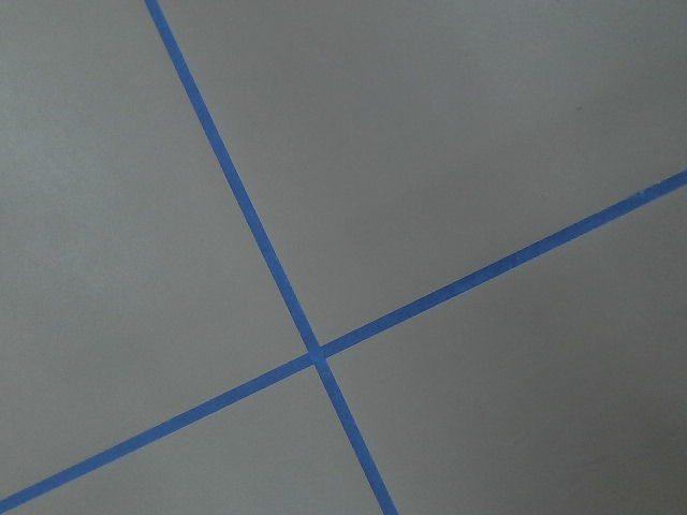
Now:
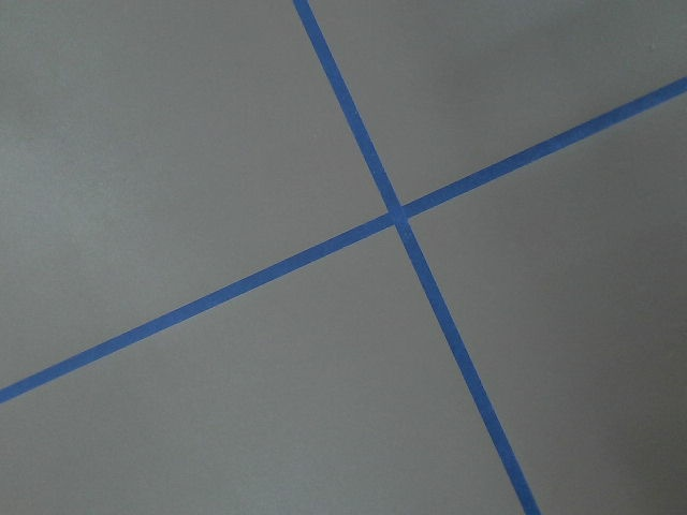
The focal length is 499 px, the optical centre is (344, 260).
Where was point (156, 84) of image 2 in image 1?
[90, 233]
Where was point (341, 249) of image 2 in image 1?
[265, 388]
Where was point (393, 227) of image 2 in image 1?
[312, 367]
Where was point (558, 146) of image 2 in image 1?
[462, 289]
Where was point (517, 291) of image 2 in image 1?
[431, 426]
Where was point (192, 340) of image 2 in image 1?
[126, 478]
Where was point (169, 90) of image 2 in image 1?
[102, 239]
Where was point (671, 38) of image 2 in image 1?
[561, 187]
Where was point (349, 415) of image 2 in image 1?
out of view
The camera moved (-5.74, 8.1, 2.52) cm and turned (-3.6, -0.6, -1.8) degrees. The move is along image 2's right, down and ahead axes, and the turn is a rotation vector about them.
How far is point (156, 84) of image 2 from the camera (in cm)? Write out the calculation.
Match in image 1: (90, 233)
Lens distortion: small
Corrected for the turn = (90, 233) rotated by (3.6, 0.6, 1.8) degrees = (97, 194)
Disparity in y = 194 - 84 = 110 px
Pixels from centre = 194 - 260 = -66 px
Depth = (focal length * move down - pixels from centre * move ahead) / disparity = (499 * 8.1 - (-66) * 2.52) / 110 = (4041.9 - (-166.32)) / 110 = 4208.22 / 110 = 38.3 cm
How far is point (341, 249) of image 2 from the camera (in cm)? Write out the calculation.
Match in image 1: (265, 388)
Lens distortion: small
Corrected for the turn = (265, 388) rotated by (3.6, 0.6, 1.8) degrees = (268, 352)
Disparity in y = 352 - 249 = 103 px
Pixels from centre = 352 - 260 = 92 px
Depth = (focal length * move down - pixels from centre * move ahead) / disparity = (499 * 8.1 - 92 * 2.52) / 103 = (4041.9 - 231.84) / 103 = 3810.06 / 103 = 37.0 cm
